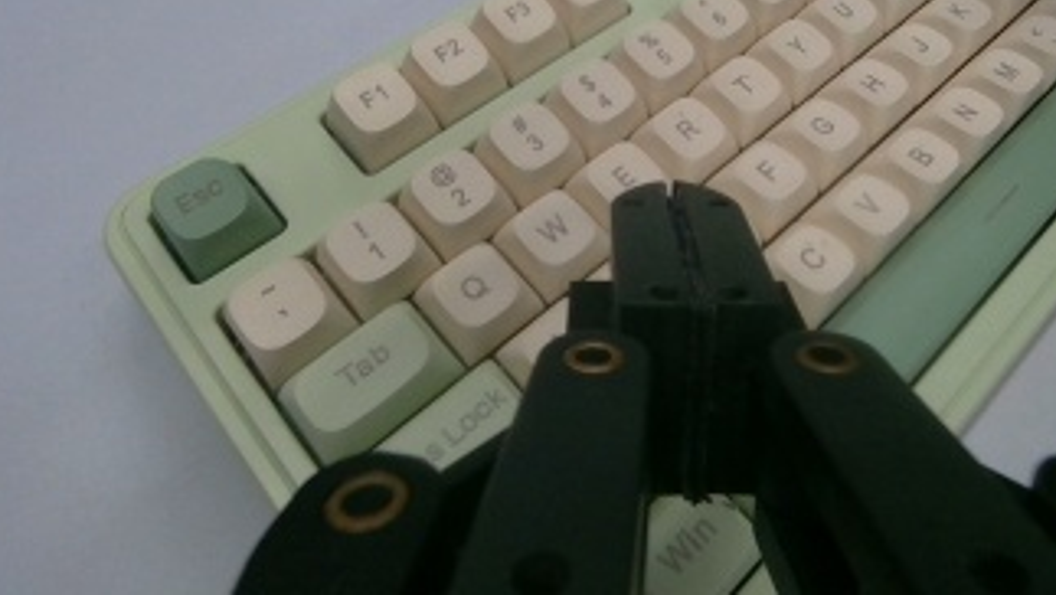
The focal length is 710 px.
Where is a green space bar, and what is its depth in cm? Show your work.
Position in the image: (903, 308)
Edge pixels: (962, 186), (1023, 246)
Span in the image = √((1023 − 962)² + (246 − 186)²) = 86 px
True span ≈ 1.7 cm
Distance = focal length × true span ÷ span in the image = 710 × 1.7 ÷ 86 = 14.0 cm
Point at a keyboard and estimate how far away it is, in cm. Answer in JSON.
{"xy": [903, 47], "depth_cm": 17.1}
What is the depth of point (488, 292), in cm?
13.0
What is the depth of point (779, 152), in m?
0.151
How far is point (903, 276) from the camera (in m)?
0.138
